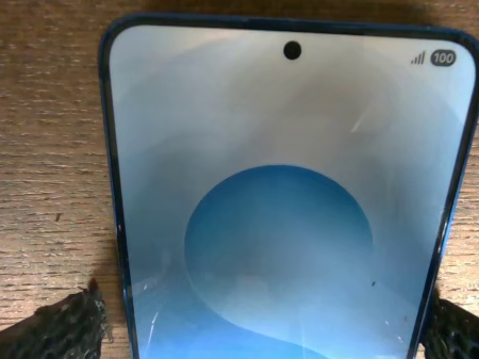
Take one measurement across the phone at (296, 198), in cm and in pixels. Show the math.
Physical size ≈ 7.6 cm
Opposite edges: (114, 198), (456, 198)
Size in the image = 456 − 114 = 342 px
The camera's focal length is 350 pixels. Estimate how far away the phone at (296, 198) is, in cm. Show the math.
Distance = focal length × physical size / size in the image = 350 × 7.6 / 342 = 7.8 cm
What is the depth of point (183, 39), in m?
0.066
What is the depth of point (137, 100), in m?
0.070
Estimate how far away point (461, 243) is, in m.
0.090
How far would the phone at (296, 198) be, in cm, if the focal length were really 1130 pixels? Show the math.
Distance = focal length × physical size / size in the image = 1130 × 7.6 / 342 = 25.1 cm
